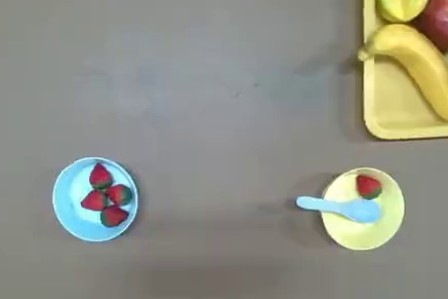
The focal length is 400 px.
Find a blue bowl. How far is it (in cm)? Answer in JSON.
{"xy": [70, 196], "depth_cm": 58.5}
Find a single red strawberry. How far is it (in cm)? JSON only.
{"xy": [368, 185], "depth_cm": 57.8}
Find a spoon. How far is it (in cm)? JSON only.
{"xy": [357, 212], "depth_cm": 58.1}
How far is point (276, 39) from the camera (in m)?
0.576
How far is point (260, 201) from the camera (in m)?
0.609
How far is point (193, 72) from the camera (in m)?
0.581
